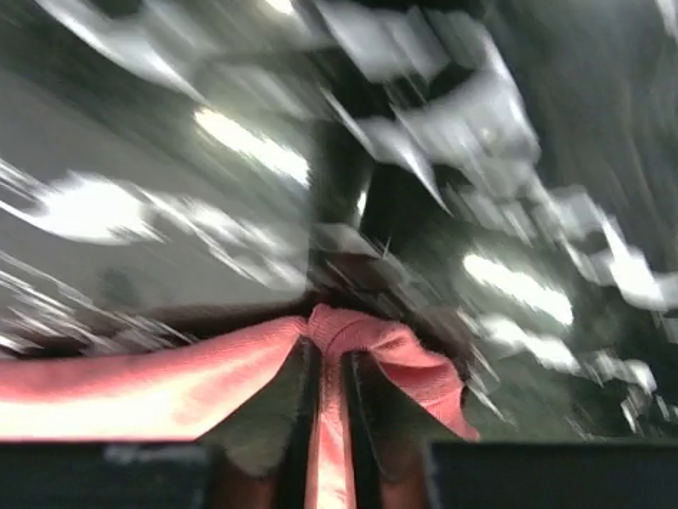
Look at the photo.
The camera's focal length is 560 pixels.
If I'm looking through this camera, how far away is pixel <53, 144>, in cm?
10.7 cm

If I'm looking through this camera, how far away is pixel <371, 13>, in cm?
8.1 cm

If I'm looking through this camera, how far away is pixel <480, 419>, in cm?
17.9 cm

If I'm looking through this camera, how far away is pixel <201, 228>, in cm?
12.2 cm

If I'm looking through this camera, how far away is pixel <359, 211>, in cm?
11.2 cm

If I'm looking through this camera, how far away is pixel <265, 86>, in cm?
9.2 cm

